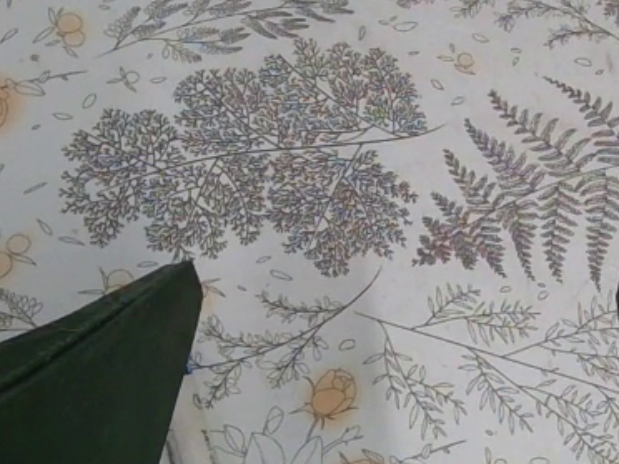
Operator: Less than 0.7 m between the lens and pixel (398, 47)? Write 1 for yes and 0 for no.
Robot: 1
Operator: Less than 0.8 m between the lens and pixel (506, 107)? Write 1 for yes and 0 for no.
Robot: 1
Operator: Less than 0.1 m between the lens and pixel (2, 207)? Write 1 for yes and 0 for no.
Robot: 0
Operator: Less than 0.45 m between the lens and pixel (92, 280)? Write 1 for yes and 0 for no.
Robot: 1
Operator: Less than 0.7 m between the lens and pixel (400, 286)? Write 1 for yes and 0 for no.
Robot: 1
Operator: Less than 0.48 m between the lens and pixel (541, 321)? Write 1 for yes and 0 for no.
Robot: 1
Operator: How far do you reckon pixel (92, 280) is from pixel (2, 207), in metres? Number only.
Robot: 0.047
